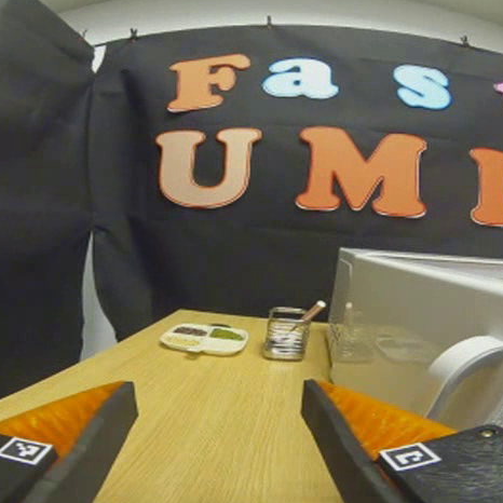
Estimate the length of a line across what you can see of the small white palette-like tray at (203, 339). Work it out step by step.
Actual span ≈ 17.3 cm
Edges: (162, 335), (246, 342)
Apparent span = √((246 − 162)² + (342 − 335)²) = 84 px
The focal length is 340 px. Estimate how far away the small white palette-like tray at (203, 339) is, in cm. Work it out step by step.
Depth = focal length × actual span / apparent span = 340 × 17.3 / 84 = 70.0 cm
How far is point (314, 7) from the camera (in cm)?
117.1
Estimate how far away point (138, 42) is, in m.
1.161
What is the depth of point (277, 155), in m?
0.961
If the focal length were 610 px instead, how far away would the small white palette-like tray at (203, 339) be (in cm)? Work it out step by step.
Depth = focal length × actual span / apparent span = 610 × 17.3 / 84 = 125.6 cm
